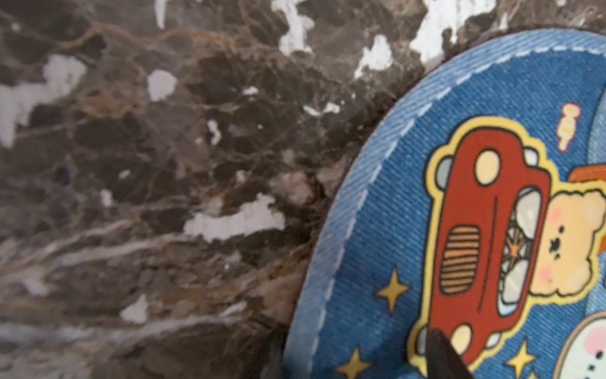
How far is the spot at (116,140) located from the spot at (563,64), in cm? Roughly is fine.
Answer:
12 cm
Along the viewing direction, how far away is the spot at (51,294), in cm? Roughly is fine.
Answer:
9 cm
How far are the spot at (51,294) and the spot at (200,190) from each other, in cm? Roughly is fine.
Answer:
4 cm
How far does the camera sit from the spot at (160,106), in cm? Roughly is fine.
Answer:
8 cm
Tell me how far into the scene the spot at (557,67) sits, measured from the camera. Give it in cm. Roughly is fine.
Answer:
9 cm
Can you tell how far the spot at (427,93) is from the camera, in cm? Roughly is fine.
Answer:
8 cm
